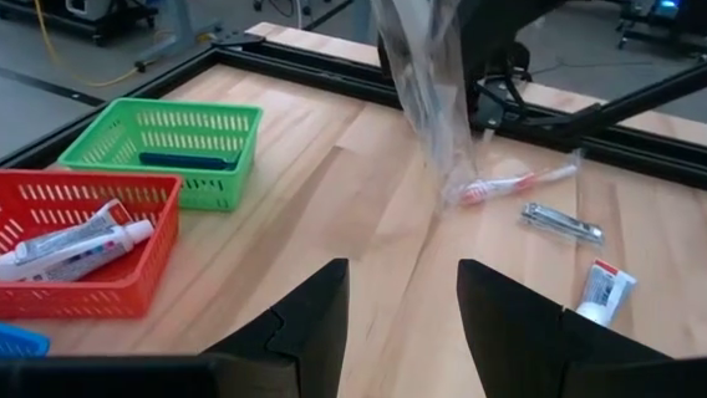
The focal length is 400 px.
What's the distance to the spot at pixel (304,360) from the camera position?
63mm from the camera.

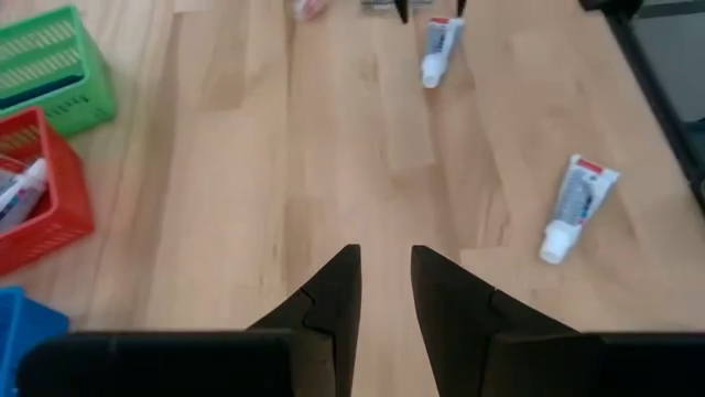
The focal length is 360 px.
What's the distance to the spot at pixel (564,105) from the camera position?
330mm from the camera.

